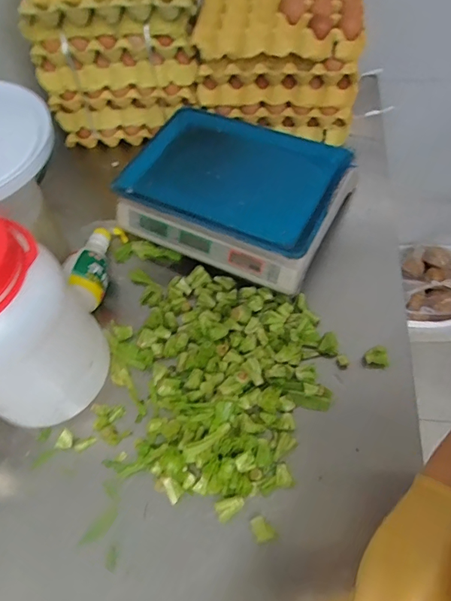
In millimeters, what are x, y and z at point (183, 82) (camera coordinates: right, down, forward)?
(-80, -410, 796)

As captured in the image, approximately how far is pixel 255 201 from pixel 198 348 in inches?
10.14

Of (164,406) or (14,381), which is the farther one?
(164,406)

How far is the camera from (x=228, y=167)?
2.333ft

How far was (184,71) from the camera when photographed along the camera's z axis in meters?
0.775

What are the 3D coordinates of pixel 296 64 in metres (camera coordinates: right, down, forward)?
(0.123, -0.409, 0.736)

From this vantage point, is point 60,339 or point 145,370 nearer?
point 60,339

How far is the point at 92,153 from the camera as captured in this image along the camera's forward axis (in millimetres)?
917

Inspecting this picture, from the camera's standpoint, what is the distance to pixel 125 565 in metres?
0.495

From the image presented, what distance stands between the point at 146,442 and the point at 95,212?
1.836ft

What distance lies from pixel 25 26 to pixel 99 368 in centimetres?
58.6

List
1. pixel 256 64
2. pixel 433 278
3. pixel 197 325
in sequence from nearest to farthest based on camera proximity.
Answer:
pixel 197 325
pixel 256 64
pixel 433 278

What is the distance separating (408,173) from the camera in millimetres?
1372

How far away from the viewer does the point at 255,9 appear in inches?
29.82

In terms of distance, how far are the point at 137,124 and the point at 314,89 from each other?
0.351 meters

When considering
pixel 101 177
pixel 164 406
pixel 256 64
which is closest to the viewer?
pixel 164 406

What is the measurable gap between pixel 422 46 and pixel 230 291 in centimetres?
76.8

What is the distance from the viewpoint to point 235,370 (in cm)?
59.6

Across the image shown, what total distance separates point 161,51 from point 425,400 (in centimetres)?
118.8

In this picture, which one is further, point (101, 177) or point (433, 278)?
point (433, 278)

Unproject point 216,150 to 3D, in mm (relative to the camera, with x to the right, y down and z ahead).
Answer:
(-16, -252, 713)

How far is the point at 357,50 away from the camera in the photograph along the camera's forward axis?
716 millimetres

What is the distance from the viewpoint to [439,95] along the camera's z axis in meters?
1.165
